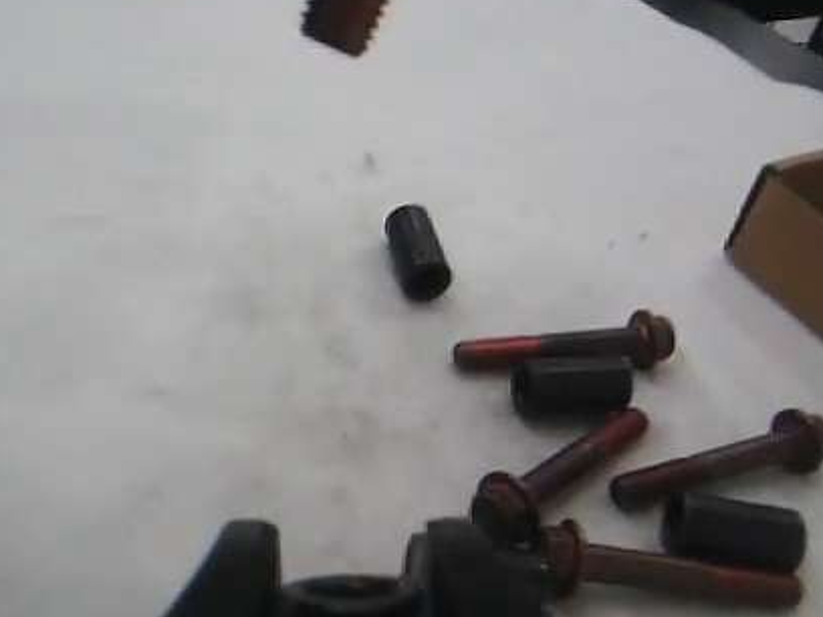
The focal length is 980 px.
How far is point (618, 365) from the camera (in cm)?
31.5
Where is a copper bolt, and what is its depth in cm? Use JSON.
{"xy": [797, 444], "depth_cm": 31.0}
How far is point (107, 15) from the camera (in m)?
0.48
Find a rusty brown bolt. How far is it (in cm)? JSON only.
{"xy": [644, 337], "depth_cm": 33.4}
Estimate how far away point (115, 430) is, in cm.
28.4
